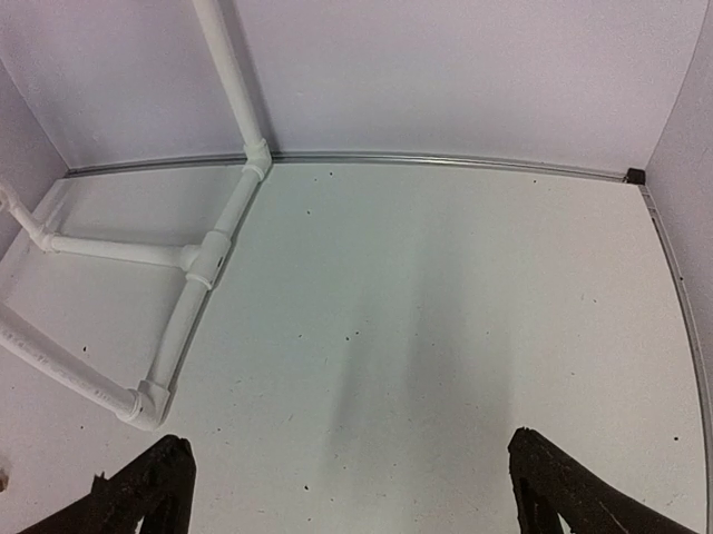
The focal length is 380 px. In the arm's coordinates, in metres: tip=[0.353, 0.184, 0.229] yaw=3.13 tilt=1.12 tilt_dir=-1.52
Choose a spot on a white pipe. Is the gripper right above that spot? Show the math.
White pipe: at (20, 338)
Spot straight below the gripper: (387, 498)
Offset right in the image: about -0.229 m
Offset up in the image: about 0.061 m
Image right, in the arm's axes = (cos(yaw), sin(yaw)) = (cos(3.13), sin(3.13)) = (-1.000, 0.012)
Image up, in the arm's axes = (-sin(yaw), cos(yaw)) = (-0.012, -1.000)
Move = offset right * image right + offset up * image up = -0.229 * (-1.000, 0.012) + 0.061 * (-0.012, -1.000) = (0.228, -0.064) m
Target = tip + move = (0.353, 0.184) + (0.228, -0.064) = (0.581, 0.120) m
Distance to move = sqrt(0.228^2 + (-0.064)^2) = 0.237 m
Lined up (within 0.02 m)? 0.237 >= 0.02, so no
